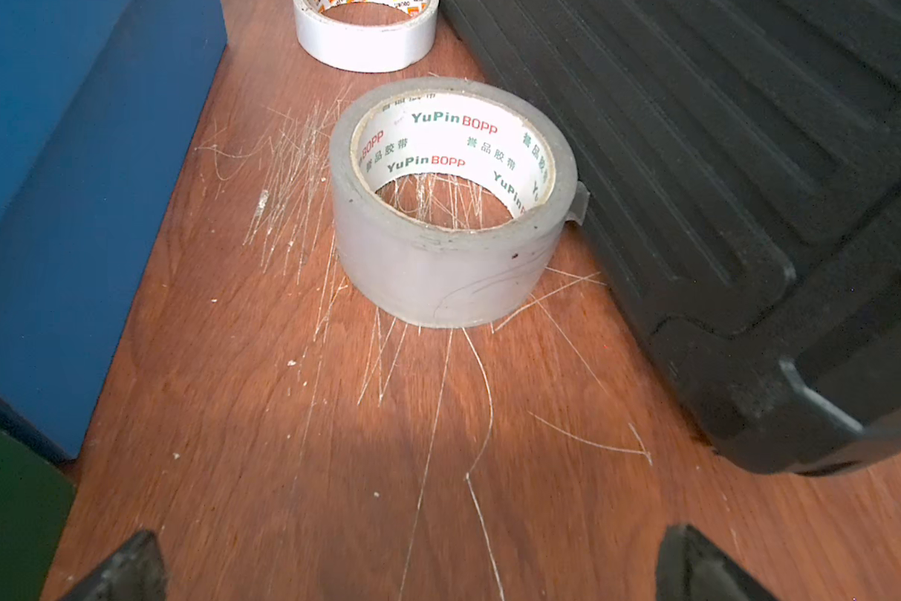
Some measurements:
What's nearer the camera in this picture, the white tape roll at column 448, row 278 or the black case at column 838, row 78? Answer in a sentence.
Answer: Weighing the white tape roll at column 448, row 278 against the black case at column 838, row 78 for camera distance, the nearer is the black case.
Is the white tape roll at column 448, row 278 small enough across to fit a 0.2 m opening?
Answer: yep
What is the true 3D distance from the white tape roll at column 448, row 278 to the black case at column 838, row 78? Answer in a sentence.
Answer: In the real scene, the white tape roll at column 448, row 278 and the black case at column 838, row 78 are separated by 0.114 m, point to point.
